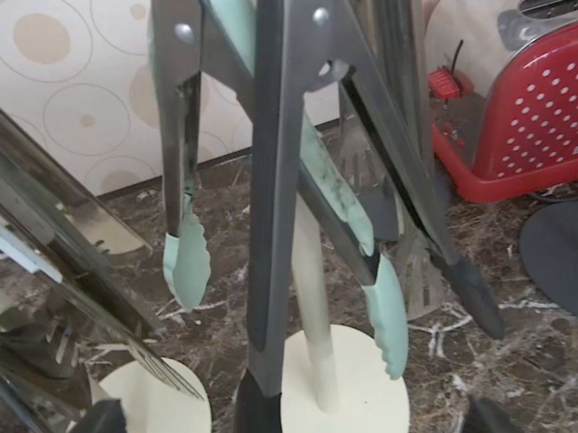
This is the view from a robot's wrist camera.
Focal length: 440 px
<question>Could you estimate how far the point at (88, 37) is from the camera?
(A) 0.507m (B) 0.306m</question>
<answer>A</answer>
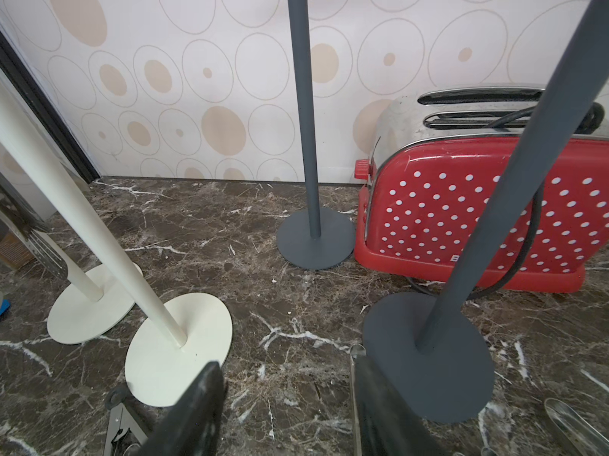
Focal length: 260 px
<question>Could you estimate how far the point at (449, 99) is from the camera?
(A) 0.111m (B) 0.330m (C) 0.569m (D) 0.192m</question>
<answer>B</answer>
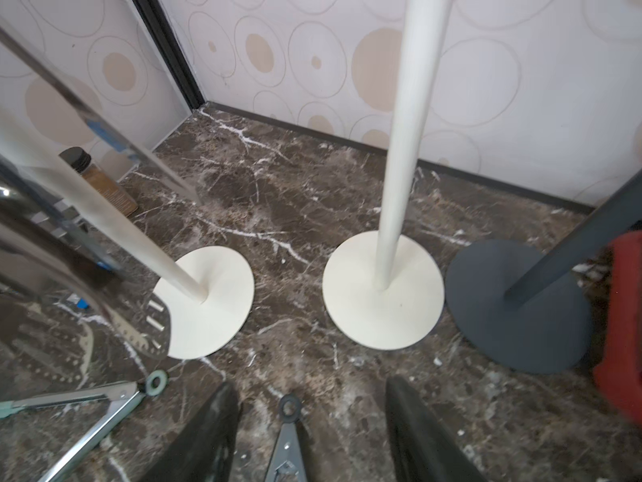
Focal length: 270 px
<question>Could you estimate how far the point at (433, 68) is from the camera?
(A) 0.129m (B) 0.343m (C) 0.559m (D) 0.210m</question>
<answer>A</answer>
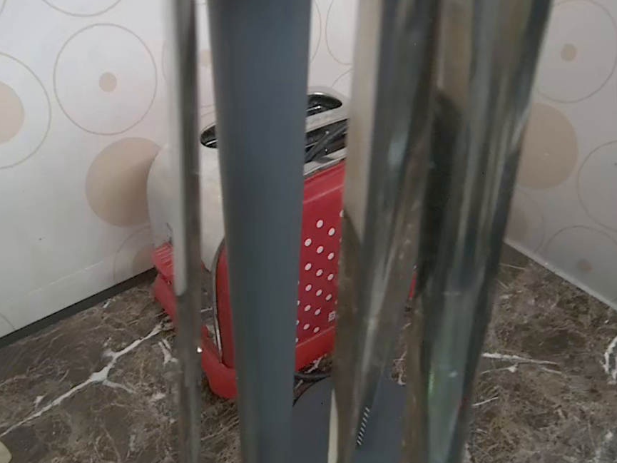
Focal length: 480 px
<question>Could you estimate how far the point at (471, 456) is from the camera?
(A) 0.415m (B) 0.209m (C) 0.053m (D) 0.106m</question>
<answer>A</answer>
